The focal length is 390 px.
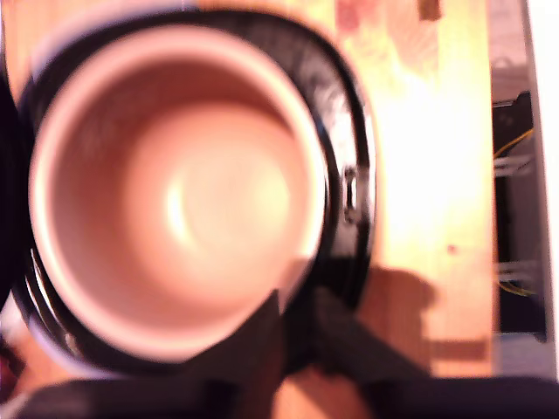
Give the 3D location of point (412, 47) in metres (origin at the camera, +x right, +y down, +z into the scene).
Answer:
(0.067, -0.082, 0.203)

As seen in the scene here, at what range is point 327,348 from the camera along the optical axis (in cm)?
10.4

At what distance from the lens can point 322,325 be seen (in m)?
0.106

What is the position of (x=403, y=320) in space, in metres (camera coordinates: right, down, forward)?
(0.061, 0.057, 0.202)

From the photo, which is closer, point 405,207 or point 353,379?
point 353,379

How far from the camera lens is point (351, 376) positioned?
80 mm

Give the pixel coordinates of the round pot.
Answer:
[175, 192]

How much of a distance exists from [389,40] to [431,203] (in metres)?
0.087

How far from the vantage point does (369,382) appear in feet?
0.232

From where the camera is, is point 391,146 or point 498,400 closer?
point 498,400

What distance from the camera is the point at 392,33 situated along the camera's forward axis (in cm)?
20.5

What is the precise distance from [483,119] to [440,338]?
0.363ft

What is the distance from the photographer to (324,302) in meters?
0.117

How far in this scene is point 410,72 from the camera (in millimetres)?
203

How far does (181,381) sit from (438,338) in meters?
0.170

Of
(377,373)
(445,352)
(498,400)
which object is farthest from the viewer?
(445,352)

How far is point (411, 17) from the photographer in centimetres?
20.3

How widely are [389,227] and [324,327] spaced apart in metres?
0.110
